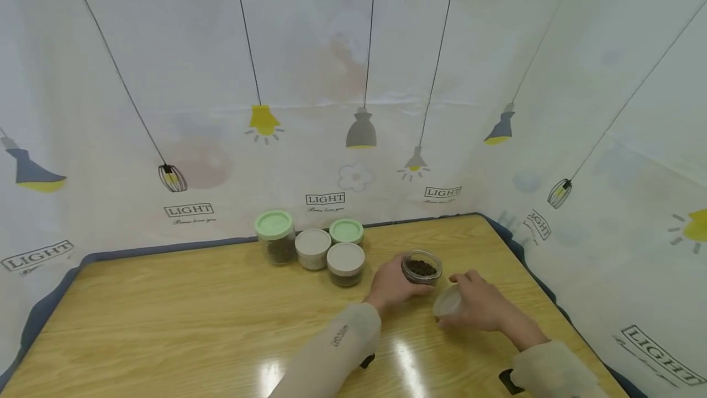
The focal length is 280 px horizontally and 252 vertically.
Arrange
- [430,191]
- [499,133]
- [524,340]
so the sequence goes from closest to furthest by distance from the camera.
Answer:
[524,340], [499,133], [430,191]

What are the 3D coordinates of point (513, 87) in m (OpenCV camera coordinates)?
(0.297, -0.231, 0.513)

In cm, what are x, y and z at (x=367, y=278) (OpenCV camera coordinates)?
(3.2, 19.1, 60.0)

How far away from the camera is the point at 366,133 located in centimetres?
56.3

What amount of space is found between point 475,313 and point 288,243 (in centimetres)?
38.7

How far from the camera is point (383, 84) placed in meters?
0.50

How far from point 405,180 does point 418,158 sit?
67 mm

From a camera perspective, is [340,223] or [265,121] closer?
[265,121]

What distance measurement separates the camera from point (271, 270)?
62.1 cm

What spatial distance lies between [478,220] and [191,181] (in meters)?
0.70

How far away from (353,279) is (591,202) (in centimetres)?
46.1

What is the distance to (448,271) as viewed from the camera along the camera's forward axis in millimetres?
625

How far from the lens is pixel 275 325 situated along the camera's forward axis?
531mm

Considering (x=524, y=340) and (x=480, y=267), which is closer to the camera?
(x=524, y=340)

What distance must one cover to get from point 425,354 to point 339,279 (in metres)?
0.22

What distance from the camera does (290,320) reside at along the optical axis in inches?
21.17

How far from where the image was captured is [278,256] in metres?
0.62

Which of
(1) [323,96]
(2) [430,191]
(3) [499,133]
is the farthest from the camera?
(2) [430,191]

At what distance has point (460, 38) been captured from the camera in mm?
456

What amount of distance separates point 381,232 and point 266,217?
30.0 centimetres

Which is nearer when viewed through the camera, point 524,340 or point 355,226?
point 524,340

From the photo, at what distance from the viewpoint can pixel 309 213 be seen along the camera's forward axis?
66.3 centimetres

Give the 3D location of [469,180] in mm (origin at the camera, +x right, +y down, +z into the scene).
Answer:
(282, -50, 667)
